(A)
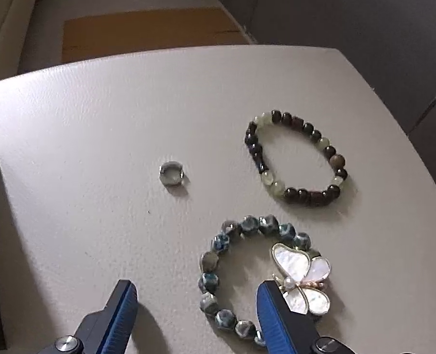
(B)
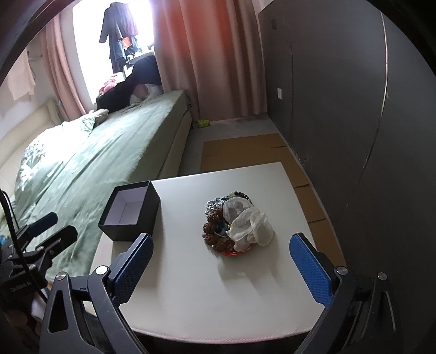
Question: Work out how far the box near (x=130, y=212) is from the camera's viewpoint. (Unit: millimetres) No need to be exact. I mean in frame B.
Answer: 345 mm.

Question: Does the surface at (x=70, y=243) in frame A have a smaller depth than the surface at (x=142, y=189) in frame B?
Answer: Yes.

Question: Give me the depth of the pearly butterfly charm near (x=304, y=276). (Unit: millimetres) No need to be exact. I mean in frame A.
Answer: 129 mm.

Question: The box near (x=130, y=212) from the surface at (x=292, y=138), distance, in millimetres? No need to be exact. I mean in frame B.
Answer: 1120 mm.

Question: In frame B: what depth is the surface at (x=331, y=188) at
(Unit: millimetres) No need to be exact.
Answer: 672 mm.

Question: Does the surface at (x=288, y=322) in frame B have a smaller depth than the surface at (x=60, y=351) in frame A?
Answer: No.

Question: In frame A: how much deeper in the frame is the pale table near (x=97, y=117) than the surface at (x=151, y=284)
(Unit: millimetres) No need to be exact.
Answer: 43 mm.

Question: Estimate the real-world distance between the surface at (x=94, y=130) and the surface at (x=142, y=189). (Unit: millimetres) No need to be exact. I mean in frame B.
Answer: 1327 mm.

